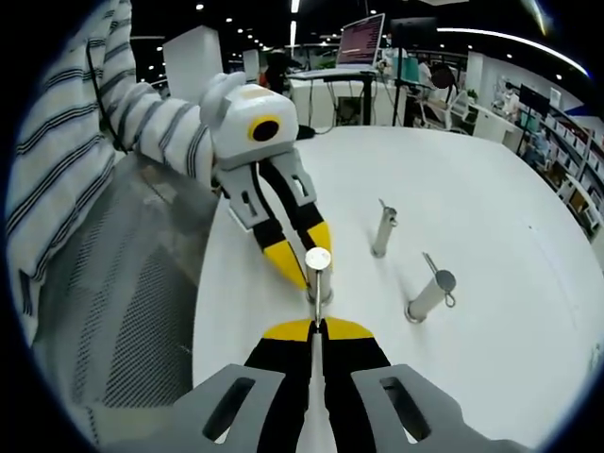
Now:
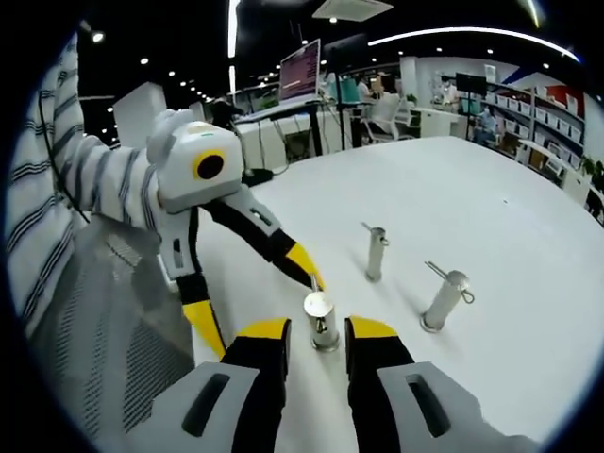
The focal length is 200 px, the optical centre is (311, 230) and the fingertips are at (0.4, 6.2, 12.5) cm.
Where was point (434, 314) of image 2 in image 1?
[418, 306]
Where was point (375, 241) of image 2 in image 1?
[385, 219]
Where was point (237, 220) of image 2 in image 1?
[277, 180]
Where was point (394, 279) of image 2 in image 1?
[394, 260]
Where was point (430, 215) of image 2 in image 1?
[450, 211]
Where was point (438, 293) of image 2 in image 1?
[426, 287]
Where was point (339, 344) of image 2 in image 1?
[330, 301]
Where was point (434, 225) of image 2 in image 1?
[450, 221]
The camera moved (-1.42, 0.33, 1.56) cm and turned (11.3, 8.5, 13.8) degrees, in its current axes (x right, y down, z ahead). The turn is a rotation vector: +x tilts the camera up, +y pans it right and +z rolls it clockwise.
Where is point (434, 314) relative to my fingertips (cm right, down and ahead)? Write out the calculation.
Match in image 1: (418, 306)
Lens distortion: too large to triangulate
Estimated depth ≈ 13.4 cm
Right of the camera ≈ 10.3 cm
Down from the camera ≈ 7.0 cm
Offset = (right, down, depth) - fingertips = (10.3, 7.0, 13.4) - (0.4, 6.2, 12.5) = (9.9, 0.8, 0.9) cm
Is that point where the fingertips would close? no
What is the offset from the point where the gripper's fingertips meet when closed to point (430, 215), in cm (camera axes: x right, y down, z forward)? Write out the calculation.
Match in image 1: (450, 211)
Lens distortion: too large to triangulate
Estimated depth ≈ 28.0 cm
Right of the camera ≈ 19.1 cm
Down from the camera ≈ -2.4 cm
Offset = (right, down, depth) - fingertips = (19.1, -2.4, 28.0) - (0.4, 6.2, 12.5) = (18.7, -8.6, 15.5) cm
Is that point where the fingertips would close? no
